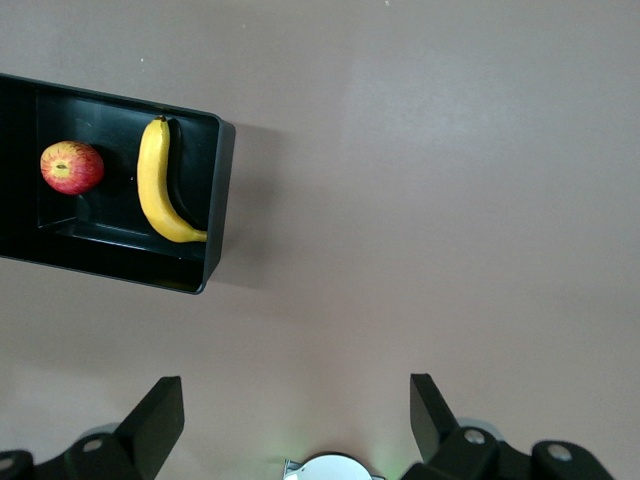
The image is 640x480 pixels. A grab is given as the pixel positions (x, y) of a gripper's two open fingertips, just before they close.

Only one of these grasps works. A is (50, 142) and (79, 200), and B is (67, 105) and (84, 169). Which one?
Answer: A

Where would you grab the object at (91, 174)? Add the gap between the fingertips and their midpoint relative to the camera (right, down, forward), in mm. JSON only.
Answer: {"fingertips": [[68, 135], [83, 198]], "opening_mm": 90, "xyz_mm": [-355, -107, 554]}

